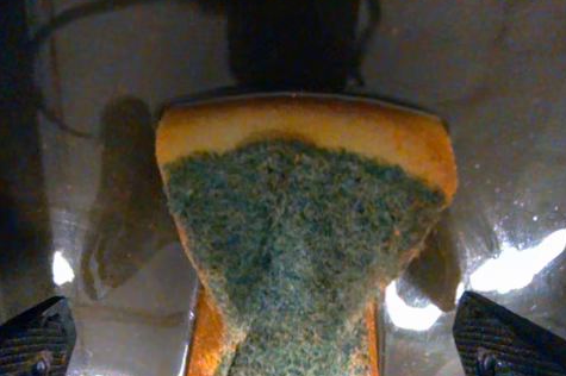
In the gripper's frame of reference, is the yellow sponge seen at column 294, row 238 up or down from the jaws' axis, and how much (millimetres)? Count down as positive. -28
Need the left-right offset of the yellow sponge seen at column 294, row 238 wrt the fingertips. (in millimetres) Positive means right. 7
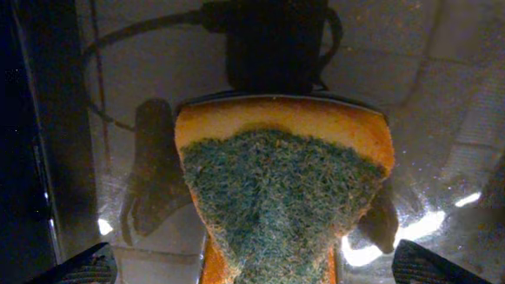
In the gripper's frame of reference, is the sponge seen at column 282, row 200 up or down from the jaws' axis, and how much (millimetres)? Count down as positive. -28
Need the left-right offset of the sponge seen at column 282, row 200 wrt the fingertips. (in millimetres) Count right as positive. 8
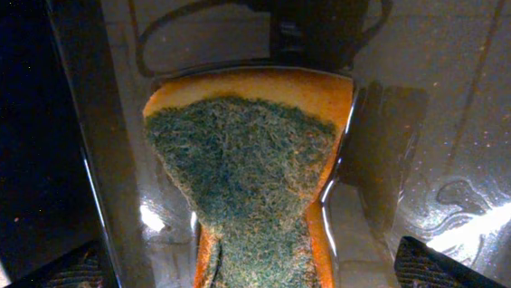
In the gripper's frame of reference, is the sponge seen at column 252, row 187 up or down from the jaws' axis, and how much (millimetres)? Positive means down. -25
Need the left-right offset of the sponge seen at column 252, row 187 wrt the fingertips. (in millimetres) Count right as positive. 1
